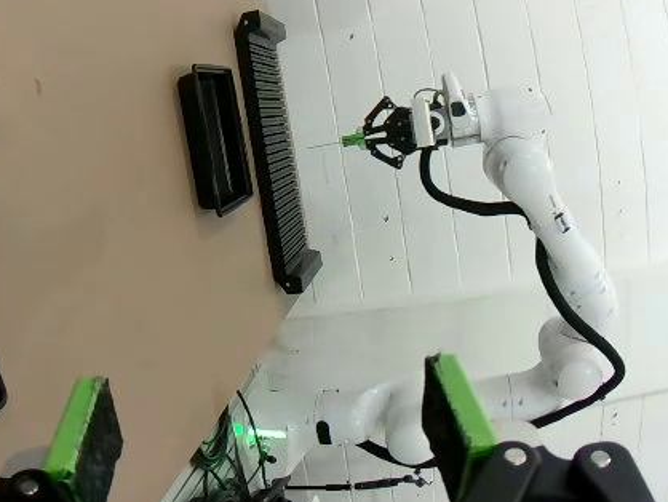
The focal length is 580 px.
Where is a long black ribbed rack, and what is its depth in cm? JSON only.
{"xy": [296, 262], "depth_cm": 102.1}
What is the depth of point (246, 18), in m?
0.90
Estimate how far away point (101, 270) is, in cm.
48.5
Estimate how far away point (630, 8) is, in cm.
174.8
